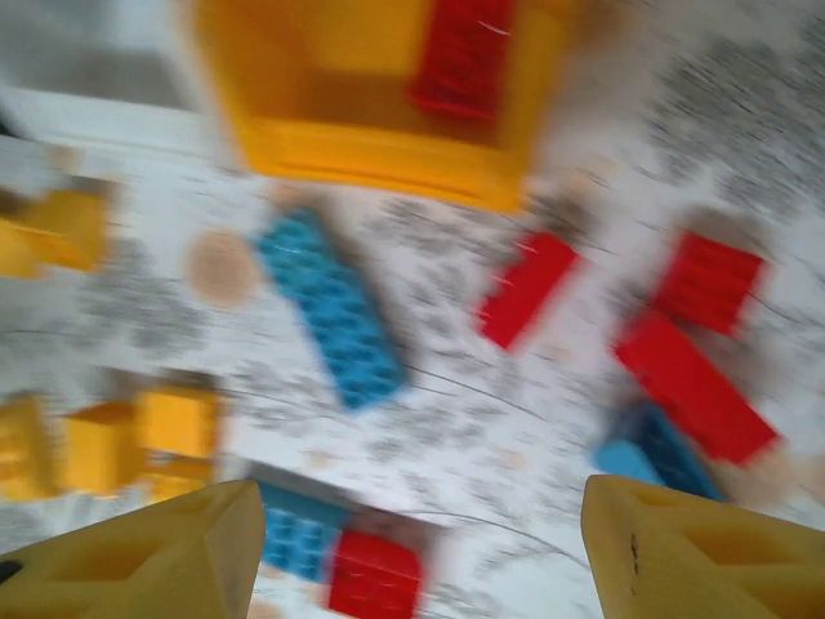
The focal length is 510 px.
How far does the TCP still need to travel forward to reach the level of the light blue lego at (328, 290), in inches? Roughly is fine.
Approximately 6 in.
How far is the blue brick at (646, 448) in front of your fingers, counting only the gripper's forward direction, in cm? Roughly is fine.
9 cm more.
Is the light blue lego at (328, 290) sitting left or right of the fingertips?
Confirmed: left.
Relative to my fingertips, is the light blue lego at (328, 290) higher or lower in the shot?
The light blue lego at (328, 290) is higher in the shot.
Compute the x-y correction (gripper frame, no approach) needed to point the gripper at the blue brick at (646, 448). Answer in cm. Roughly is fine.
Go 9 cm to the right and 6 cm down.
